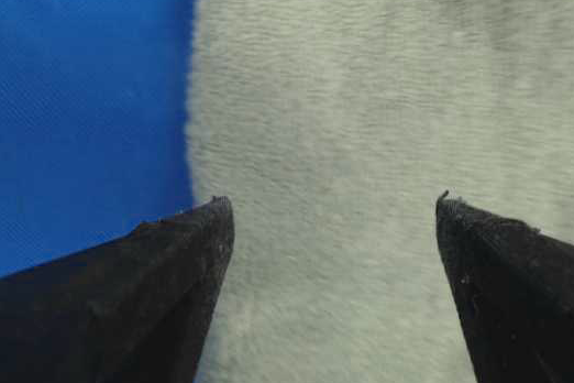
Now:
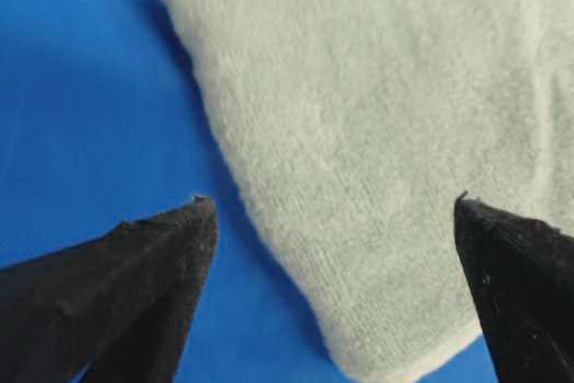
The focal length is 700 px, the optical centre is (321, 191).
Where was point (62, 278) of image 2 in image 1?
on the gripper
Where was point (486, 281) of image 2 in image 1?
on the gripper
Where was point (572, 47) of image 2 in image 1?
out of view
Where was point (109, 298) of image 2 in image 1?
on the gripper
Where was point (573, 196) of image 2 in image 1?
out of view
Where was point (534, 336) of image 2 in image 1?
on the gripper
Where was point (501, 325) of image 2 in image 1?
on the gripper
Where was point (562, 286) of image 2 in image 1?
on the gripper
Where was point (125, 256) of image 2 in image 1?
on the gripper
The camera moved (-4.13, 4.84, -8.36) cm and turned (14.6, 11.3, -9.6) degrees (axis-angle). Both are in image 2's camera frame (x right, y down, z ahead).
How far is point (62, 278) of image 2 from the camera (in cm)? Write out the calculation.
Same point in image 1: it moves with the camera, so can't triangulate
Estimated depth ≈ 10.4 cm
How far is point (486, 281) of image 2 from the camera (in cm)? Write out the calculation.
Same point in image 1: it moves with the camera, so can't triangulate
Estimated depth ≈ 14.4 cm
